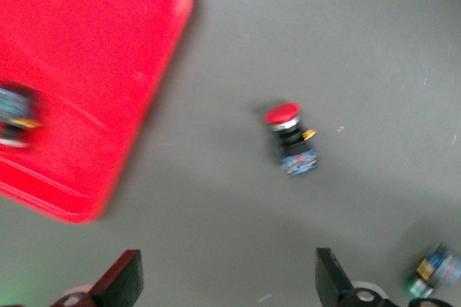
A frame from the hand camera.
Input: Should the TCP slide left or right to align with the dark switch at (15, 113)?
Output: left
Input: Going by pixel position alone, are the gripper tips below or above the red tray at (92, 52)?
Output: below
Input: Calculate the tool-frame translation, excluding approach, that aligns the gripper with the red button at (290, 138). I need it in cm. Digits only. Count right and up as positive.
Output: 5.6, 6.7
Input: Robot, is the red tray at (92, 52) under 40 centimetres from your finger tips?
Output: yes
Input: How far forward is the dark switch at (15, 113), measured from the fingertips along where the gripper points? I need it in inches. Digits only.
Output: 6.6
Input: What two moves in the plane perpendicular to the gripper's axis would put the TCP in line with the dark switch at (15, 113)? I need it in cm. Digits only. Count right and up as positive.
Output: -24.5, 9.4
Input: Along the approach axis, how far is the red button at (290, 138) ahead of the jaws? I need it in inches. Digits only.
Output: 6.6
